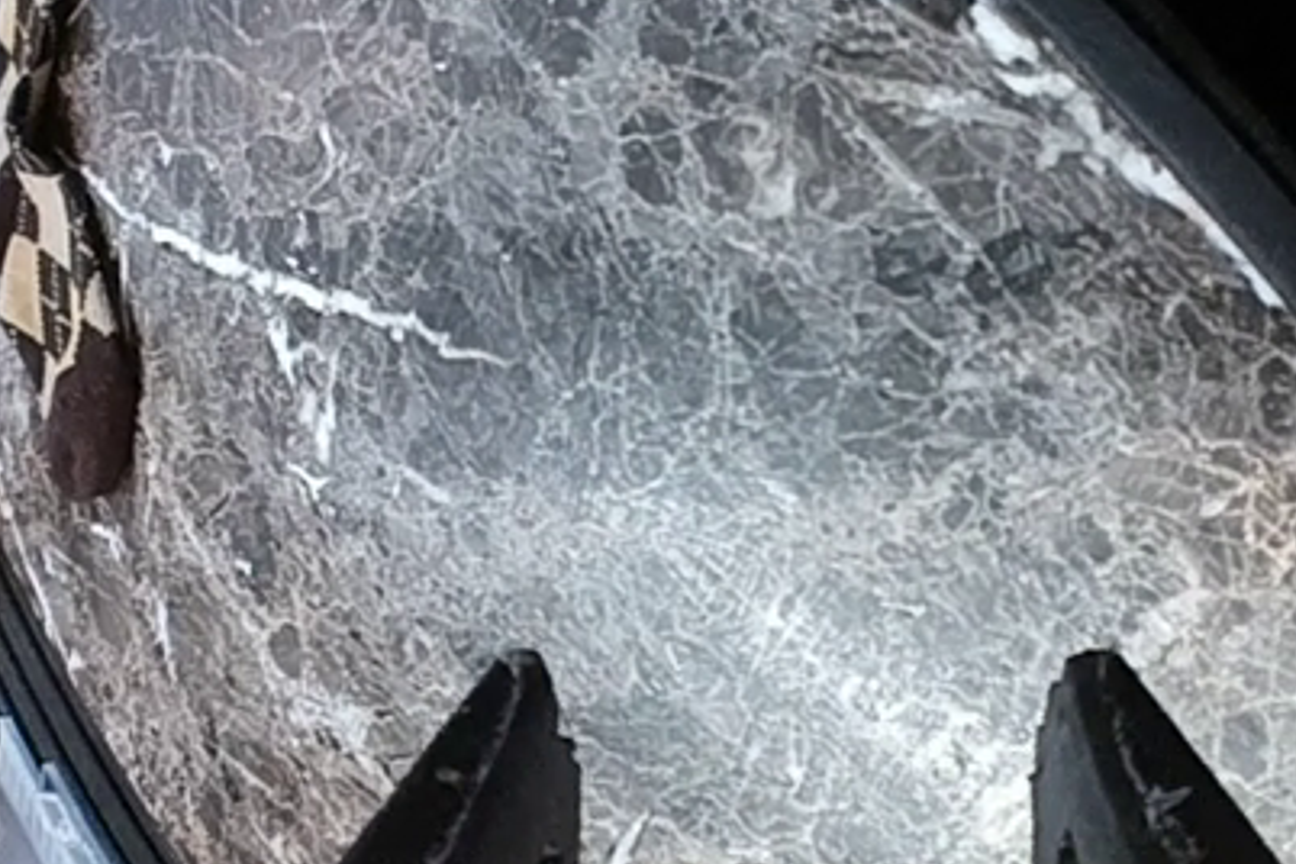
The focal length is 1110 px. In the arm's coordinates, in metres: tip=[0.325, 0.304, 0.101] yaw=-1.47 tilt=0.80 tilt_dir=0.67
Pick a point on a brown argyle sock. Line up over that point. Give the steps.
Brown argyle sock: pixel (40, 236)
Spot straight below the gripper: (1111, 554)
Error right in the image: about -0.389 m
Error up in the image: about 0.079 m
Image right, in the arm's axes = (cos(yaw), sin(yaw)) = (cos(-1.47), sin(-1.47)) = (0.101, -0.995)
Image up, in the arm's axes = (-sin(yaw), cos(yaw)) = (0.995, 0.101)
Move = error right * image right + error up * image up = -0.389 * (0.101, -0.995) + 0.079 * (0.995, 0.101) = (0.039, 0.395) m
Goal = tip + move = (0.325, 0.304) + (0.039, 0.395) = (0.364, 0.699) m
Distance to move = sqrt(0.039^2 + 0.395^2) = 0.397 m
Already lined up (within 0.02 m)? 0.397 >= 0.02, so no
